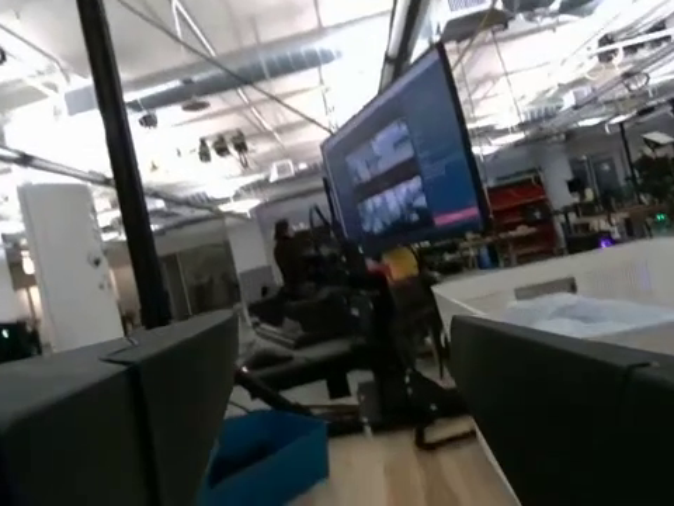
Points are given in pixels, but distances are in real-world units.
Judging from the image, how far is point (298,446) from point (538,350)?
Estimated: 0.569 m.
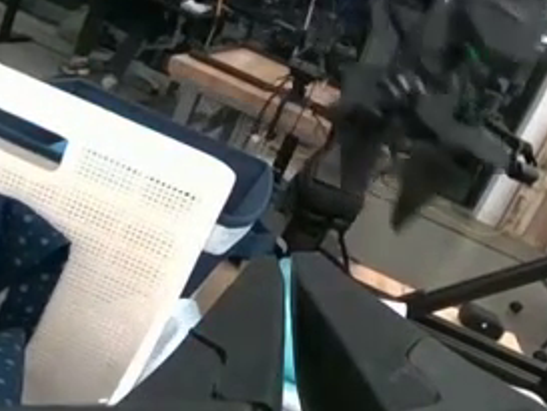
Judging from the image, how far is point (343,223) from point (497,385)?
Estimated: 0.783 m.
